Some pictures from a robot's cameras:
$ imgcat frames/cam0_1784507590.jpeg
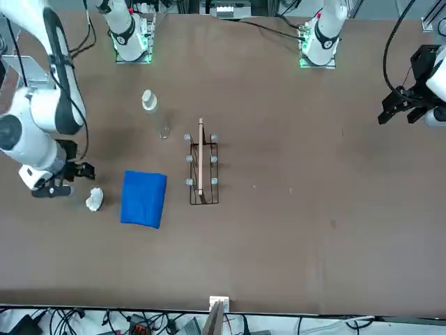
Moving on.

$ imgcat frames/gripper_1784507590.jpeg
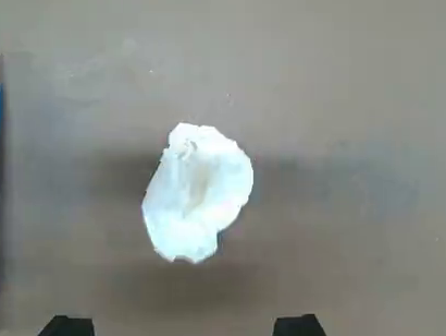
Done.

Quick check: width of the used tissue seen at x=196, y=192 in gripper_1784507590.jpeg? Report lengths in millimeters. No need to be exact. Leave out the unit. 59
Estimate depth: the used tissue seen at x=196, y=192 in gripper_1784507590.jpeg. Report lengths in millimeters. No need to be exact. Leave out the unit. 256
